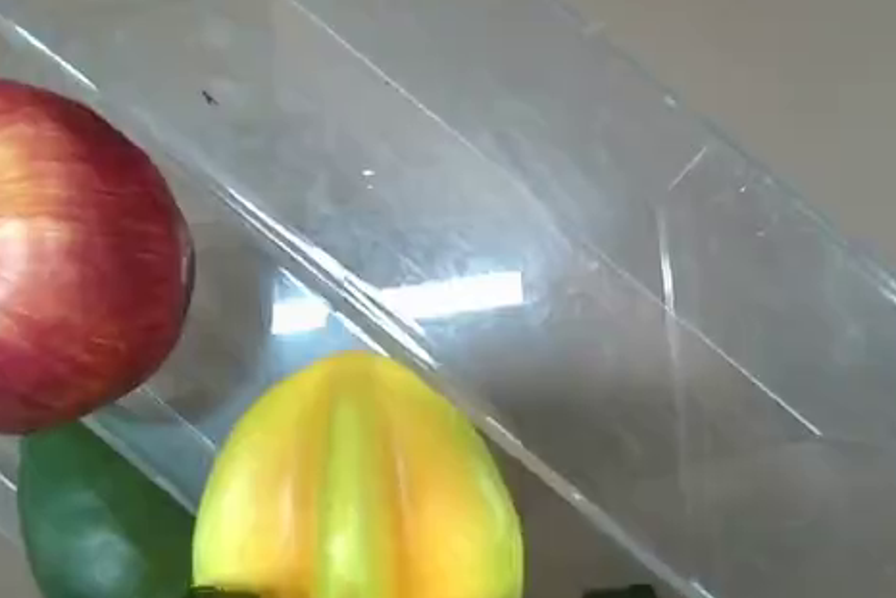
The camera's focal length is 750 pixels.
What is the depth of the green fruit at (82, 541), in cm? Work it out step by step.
True size ≈ 4.7 cm
Edges: (41, 591), (141, 472)
Size in the image = sqrt((141 - 41)^2 + (591 - 472)^2) = 155 px
Distance = focal length * true size / size in the image = 750 * 4.7 / 155 = 22.7 cm
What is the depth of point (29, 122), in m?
0.148
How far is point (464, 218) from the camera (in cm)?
29.9
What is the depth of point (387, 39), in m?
0.297
